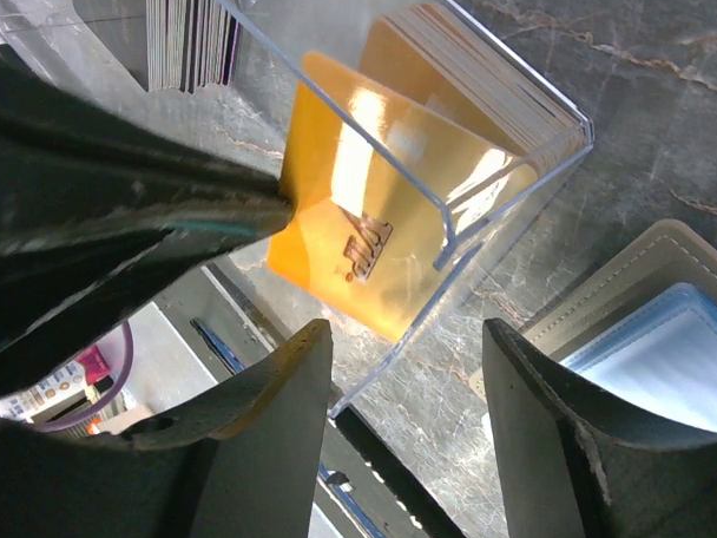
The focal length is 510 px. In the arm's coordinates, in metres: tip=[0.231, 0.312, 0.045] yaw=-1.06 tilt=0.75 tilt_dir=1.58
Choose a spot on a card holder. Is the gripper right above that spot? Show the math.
Card holder: pixel (645, 262)
Spot straight below the gripper: (407, 328)
Error right in the image ≈ 0.052 m
Error up in the image ≈ 0.029 m
Image right, in the arm's axes = (cos(yaw), sin(yaw)) = (cos(-1.06), sin(-1.06)) = (0.489, -0.872)
Image up, in the arm's axes = (-sin(yaw), cos(yaw)) = (0.872, 0.489)
Move = error right · image right + error up · image up = 0.052 · (0.489, -0.872) + 0.029 · (0.872, 0.489) = (0.051, -0.031) m
New position = tip + move = (0.231, 0.312) + (0.051, -0.031) = (0.282, 0.281) m
Length of the move = √(0.051² + (-0.031)²) = 0.060 m
Lined up (within 0.02 m)? 0.060 ≥ 0.02, so no
